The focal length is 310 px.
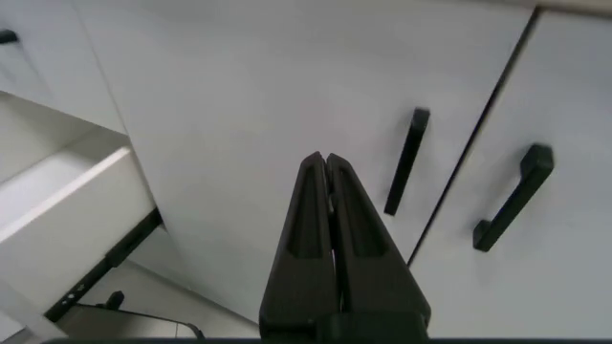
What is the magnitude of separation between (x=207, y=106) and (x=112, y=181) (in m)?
0.234

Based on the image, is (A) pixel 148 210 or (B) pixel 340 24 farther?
(A) pixel 148 210

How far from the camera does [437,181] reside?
0.263 metres

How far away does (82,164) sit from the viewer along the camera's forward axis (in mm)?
626

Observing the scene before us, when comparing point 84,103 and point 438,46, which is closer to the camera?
point 438,46

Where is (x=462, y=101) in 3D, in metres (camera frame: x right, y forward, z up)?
(0.110, 0.213, 0.050)

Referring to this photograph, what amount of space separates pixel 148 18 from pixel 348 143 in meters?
0.212

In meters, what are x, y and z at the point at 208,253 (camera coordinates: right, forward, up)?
(-0.168, 0.553, -0.144)

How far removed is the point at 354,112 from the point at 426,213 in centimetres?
12.2

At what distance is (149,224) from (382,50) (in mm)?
487

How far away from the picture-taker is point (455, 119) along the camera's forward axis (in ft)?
0.732

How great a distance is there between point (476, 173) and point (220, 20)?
23.8 centimetres

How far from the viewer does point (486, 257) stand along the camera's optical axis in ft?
0.971

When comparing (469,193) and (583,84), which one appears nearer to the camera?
(583,84)

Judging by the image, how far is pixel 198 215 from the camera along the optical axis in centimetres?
47.9

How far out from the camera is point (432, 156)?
0.818 ft

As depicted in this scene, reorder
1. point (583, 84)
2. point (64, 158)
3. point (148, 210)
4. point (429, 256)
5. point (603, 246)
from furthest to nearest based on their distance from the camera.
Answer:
point (64, 158) > point (148, 210) > point (429, 256) > point (603, 246) > point (583, 84)

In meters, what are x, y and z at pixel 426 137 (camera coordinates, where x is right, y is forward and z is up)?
(0.097, 0.241, 0.028)

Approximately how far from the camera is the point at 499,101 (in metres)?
0.204

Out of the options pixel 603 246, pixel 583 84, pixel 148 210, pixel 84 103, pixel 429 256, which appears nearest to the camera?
pixel 583 84

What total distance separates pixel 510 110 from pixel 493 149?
3.3 cm

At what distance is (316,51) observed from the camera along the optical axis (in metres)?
0.232

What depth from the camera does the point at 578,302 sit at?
28.7cm
